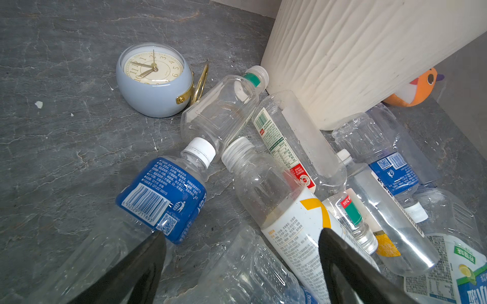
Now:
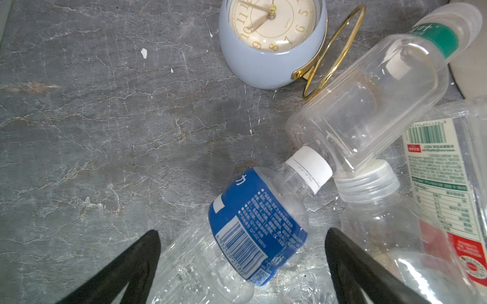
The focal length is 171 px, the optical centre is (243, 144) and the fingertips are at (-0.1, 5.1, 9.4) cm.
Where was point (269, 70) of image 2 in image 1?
[158, 98]
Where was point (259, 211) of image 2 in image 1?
[158, 172]
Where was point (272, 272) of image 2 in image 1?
[178, 220]
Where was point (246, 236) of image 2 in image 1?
[149, 192]
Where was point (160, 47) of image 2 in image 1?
[59, 99]
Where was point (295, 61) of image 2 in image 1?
[176, 91]
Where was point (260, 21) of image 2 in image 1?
[147, 72]
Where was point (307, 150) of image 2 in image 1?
[195, 139]
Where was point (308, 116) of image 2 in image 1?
[190, 116]
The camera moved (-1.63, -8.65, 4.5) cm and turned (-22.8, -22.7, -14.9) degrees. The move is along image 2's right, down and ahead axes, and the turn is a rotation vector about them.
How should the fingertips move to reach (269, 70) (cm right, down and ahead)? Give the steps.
In image 1: (158, 98)
Lens distortion: small
Corrected for the turn = (158, 98) rotated by (22.8, 22.7, 14.9) degrees = (248, 6)
Parallax in y = 6 − 70 = -64 px
Pixels from centre = 6 − 144 = -138 px
Depth = (focal length × move down − pixels from centre × move ahead) / parallax = (171 × (-8.65) − (-138) × 4.5) / (-64) = (-1479.15 − (-621)) / (-64) = -858.15 / (-64) = 13.4 cm
Right of the camera ≈ 2.0 cm
Down from the camera ≈ -5.4 cm
Offset = (right, down, depth) − fingertips = (2.0, -5.4, 13.4) − (-0.1, 5.1, 9.4) = (2.1, -10.5, 4.0) cm
Between the fingers? no
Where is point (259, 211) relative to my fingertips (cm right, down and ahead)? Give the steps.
In image 1: (158, 172)
Lens distortion: small
Corrected for the turn = (158, 172) rotated by (22.8, 22.7, 14.9) degrees = (235, 91)
Parallax in y = 91 − 211 = -120 px
Pixels from centre = 91 − 144 = -53 px
Depth = (focal length × move down − pixels from centre × move ahead) / parallax = (171 × (-8.65) − (-53) × 4.5) / (-120) = (-1479.15 − (-238.5)) / (-120) = -1240.65 / (-120) = 10.3 cm
Right of the camera ≈ 1.0 cm
Down from the camera ≈ 3.8 cm
Offset = (right, down, depth) − fingertips = (1.0, 3.8, 10.3) − (-0.1, 5.1, 9.4) = (1.1, -1.3, 0.9) cm
Between the fingers? maybe
